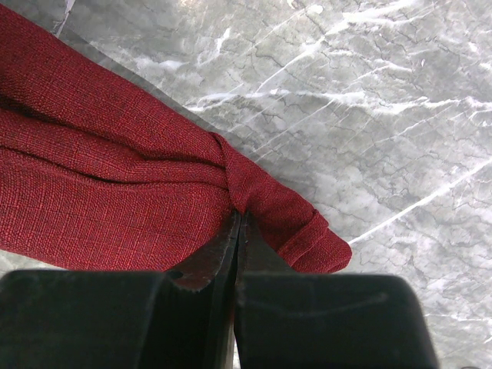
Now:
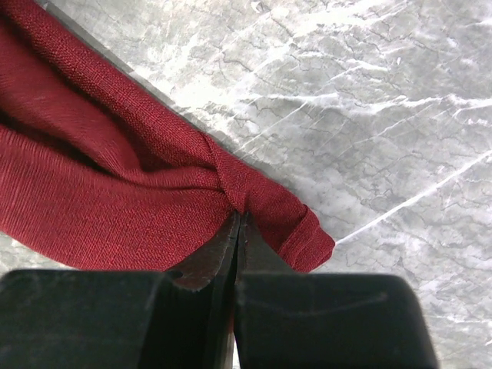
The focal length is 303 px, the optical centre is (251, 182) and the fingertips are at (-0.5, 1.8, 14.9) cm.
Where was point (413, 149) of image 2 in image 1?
[431, 149]
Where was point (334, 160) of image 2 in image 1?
[356, 158]
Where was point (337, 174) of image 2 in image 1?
[358, 172]
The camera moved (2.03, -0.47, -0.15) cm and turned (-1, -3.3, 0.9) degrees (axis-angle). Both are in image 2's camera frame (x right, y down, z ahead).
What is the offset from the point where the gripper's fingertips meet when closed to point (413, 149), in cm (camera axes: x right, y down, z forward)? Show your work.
In image 1: (431, 149)
Lens distortion: small
With the camera's turn undone = (431, 149) rotated by (1, 3.3, -0.9) degrees = (455, 139)
Parallax in x = 455 − 413 = 42 px
Pixels from centre = 455 − 251 = 204 px
Depth = (focal length × move right − pixels from centre × move ahead) ÷ parallax = (303 × 2.03 − 204 × (-0.15)) ÷ 42 = (615.09 − (-30.6)) ÷ 42 = 645.69 ÷ 42 = 15.4 cm
Right of the camera = (x − centre x) × depth ÷ focal length = (413 − 251) × 15.4 ÷ 303 = 8.2 cm
Down from the camera = (y − centre y) × depth ÷ focal length = (149 − 182) × 15.4 ÷ 303 = -1.7 cm
From the fingertips = (right, down, depth) − fingertips = (8.2, -1.7, 15.4) − (-0.5, 1.8, 14.9) = (8.7, -3.5, 0.5) cm
Between the fingers? no
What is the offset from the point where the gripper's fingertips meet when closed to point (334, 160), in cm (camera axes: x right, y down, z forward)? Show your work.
In image 1: (356, 158)
Lens distortion: small
With the camera's turn undone = (356, 158) rotated by (1, 3.3, -0.9) degrees = (376, 150)
Parallax in x = 376 − 334 = 42 px
Pixels from centre = 376 − 251 = 125 px
Depth = (focal length × move right − pixels from centre × move ahead) ÷ parallax = (303 × 2.03 − 125 × (-0.15)) ÷ 42 = (615.09 − (-18.75)) ÷ 42 = 633.84 ÷ 42 = 15.1 cm
Right of the camera = (x − centre x) × depth ÷ focal length = (334 − 251) × 15.1 ÷ 303 = 4.1 cm
Down from the camera = (y − centre y) × depth ÷ focal length = (160 − 182) × 15.1 ÷ 303 = -1.1 cm
From the fingertips = (right, down, depth) − fingertips = (4.1, -1.1, 15.1) − (-0.5, 1.8, 14.9) = (4.6, -2.9, 0.2) cm
Between the fingers? no
